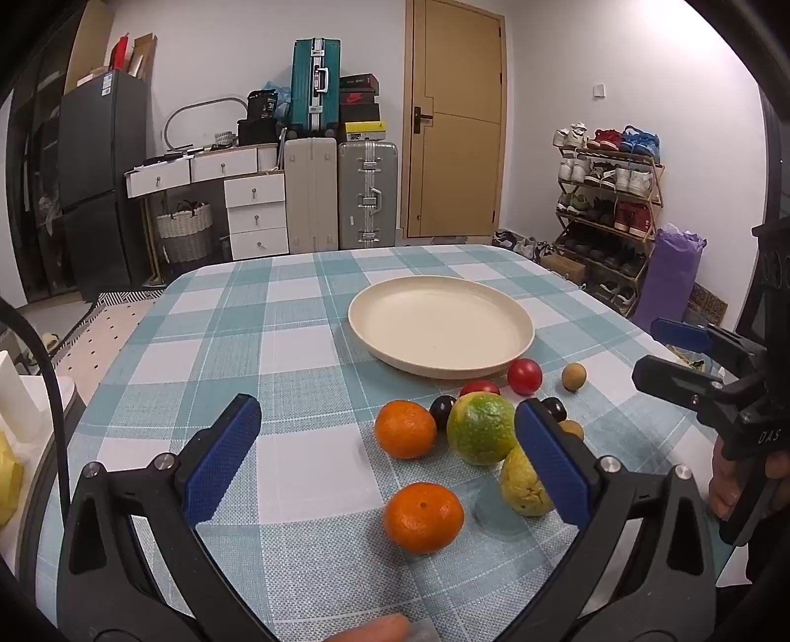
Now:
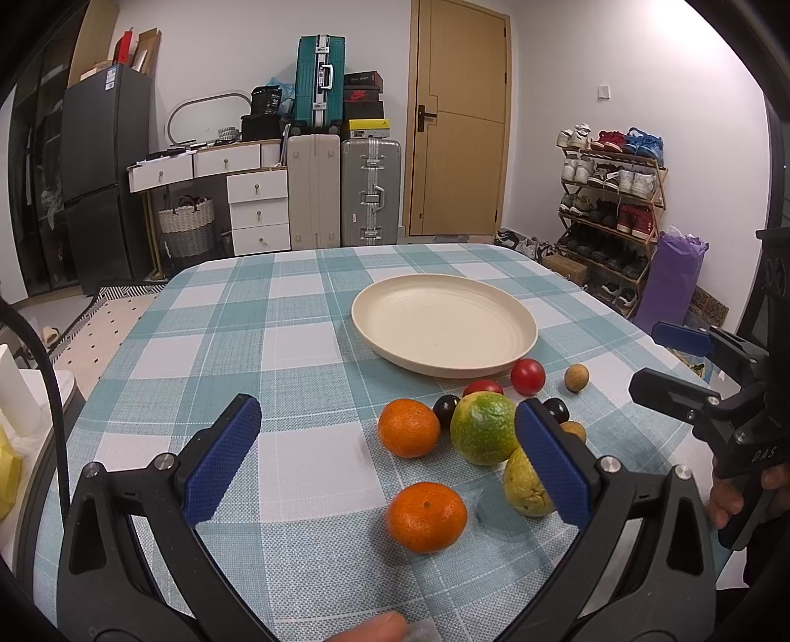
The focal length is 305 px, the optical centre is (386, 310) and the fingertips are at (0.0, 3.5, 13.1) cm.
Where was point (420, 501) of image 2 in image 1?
[416, 502]
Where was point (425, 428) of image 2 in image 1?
[421, 429]
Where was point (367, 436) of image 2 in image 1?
[364, 438]
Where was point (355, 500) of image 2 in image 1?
[353, 501]
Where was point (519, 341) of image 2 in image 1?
[516, 342]
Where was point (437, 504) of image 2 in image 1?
[434, 504]
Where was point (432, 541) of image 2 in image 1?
[429, 541]
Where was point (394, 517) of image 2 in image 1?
[391, 518]
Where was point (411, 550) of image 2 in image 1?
[409, 550]
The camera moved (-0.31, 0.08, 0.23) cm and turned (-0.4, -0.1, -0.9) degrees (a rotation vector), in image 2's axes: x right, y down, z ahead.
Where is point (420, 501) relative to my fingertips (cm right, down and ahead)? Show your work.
In image 1: (416, 502)
Lens distortion: too large to triangulate
Depth ≈ 12.8 cm
Right of the camera ≈ 1.6 cm
Down from the camera ≈ 9.4 cm
Offset = (right, down, depth) − fingertips = (1.6, 9.4, 12.8) − (0.0, 3.5, 13.1) = (1.6, 5.9, -0.3) cm
Would closing now pinch that exact spot? no
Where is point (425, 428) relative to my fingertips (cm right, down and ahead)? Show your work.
In image 1: (421, 429)
Lens distortion: small
Without the rotation = (421, 429) rotated by (0.4, 0.1, 0.9) degrees = (420, 427)
Parallax in x = 420 − 425 = -5 px, too small to triangulate
Depth ≈ 17.6 cm
Right of the camera ≈ 2.4 cm
Down from the camera ≈ 7.2 cm
Offset = (right, down, depth) − fingertips = (2.4, 7.2, 17.6) − (0.0, 3.5, 13.1) = (2.4, 3.7, 4.5) cm
Would closing now pinch that exact spot? no
